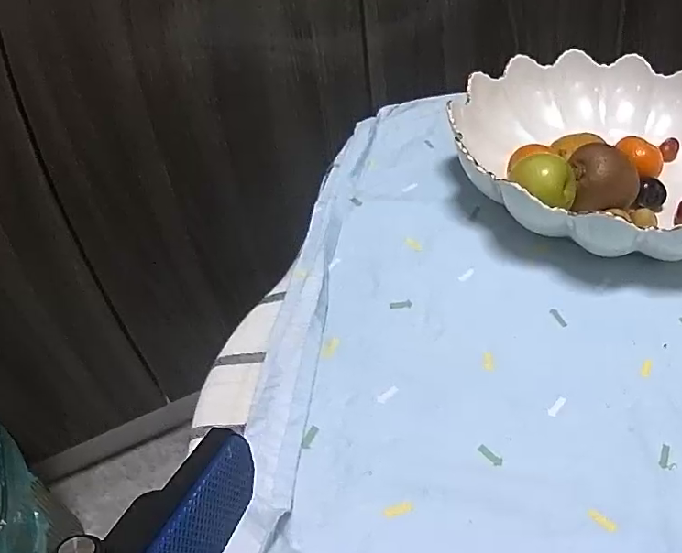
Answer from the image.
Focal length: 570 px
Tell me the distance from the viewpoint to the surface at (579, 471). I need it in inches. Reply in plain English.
Seen from the camera, the surface at (579, 471) lies at a depth of 10.1 inches.
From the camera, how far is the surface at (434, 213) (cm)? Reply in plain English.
The range from the camera to the surface at (434, 213) is 43.0 centimetres.
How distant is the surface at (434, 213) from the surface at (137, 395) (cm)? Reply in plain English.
The estimated distance from the surface at (434, 213) to the surface at (137, 395) is 56.1 centimetres.
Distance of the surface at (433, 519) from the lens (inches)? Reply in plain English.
Along the camera's viewing axis, the surface at (433, 519) is 10.0 inches out.
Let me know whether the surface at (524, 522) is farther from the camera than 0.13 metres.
yes
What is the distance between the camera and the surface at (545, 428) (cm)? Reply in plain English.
In camera coordinates, the surface at (545, 428) has a depth of 28.0 centimetres.
